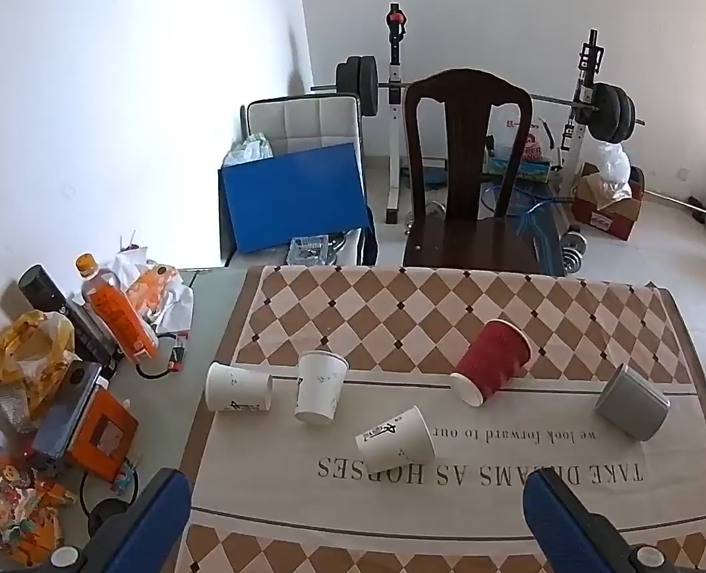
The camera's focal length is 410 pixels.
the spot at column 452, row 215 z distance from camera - 141 cm
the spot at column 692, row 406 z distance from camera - 49 cm
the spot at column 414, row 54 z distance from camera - 195 cm
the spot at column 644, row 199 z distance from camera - 226 cm
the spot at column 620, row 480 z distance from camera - 43 cm
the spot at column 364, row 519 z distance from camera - 44 cm
